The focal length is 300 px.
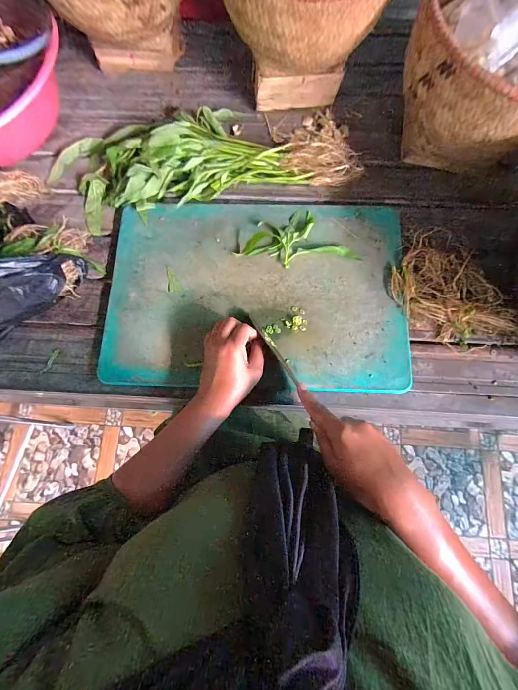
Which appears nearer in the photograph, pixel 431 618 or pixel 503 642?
pixel 431 618

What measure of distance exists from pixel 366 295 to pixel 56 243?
1.503 ft

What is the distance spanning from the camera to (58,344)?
18.88 inches

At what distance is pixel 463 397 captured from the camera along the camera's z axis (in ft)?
1.407

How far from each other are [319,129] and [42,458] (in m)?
1.587

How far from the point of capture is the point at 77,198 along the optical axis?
1.766ft

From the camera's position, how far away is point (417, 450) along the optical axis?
128.0cm

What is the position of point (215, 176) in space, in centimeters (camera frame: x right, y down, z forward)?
(-7.2, -27.9, 50.6)

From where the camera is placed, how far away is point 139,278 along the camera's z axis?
47.4cm

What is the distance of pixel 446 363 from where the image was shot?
17.19 inches

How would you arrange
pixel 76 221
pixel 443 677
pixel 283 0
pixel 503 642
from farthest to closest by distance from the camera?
pixel 76 221 → pixel 283 0 → pixel 503 642 → pixel 443 677

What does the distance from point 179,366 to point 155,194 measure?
29.6cm

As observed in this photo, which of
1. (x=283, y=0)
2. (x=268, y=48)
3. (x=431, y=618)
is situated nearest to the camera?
(x=431, y=618)

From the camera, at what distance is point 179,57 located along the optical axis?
1.960 feet

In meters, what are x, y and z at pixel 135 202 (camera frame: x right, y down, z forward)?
(-0.203, -0.235, 0.502)

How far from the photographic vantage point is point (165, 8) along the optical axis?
18.84 inches

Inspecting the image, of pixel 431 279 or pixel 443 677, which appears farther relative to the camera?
pixel 431 279

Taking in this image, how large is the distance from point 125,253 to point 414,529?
1.695 feet

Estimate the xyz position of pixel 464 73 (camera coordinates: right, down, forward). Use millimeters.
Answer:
(235, -311, 348)

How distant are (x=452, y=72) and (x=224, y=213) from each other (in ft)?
1.101

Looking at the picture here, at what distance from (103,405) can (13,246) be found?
0.913m

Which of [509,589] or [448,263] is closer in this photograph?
[448,263]

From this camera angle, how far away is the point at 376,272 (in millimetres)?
463
